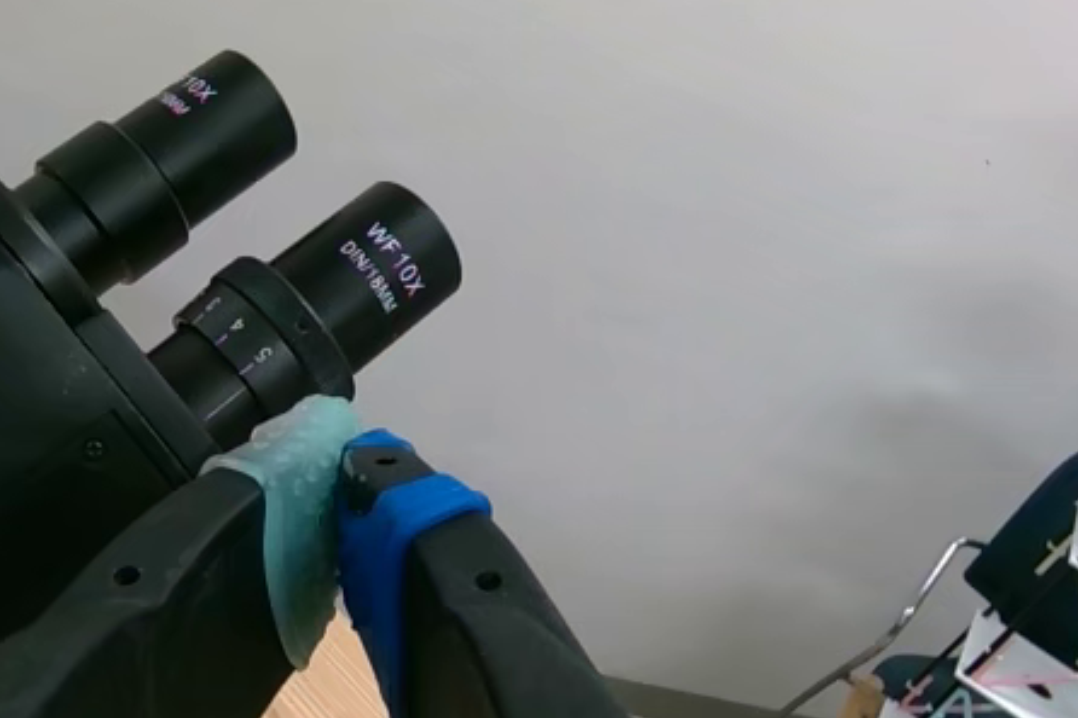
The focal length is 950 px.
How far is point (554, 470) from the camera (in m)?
1.29
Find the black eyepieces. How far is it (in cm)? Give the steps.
Location: (339, 284)
Opposite edges: (278, 258), (350, 389)
Span in the image = sqrt((350 - 278)^2 + (389 - 258)^2) = 149 px
True span: about 2.9 cm
Depth = focal length * true span / span in the image = 950 * 2.9 / 149 = 18.5 cm
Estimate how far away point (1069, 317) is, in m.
1.07
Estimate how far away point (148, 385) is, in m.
0.16
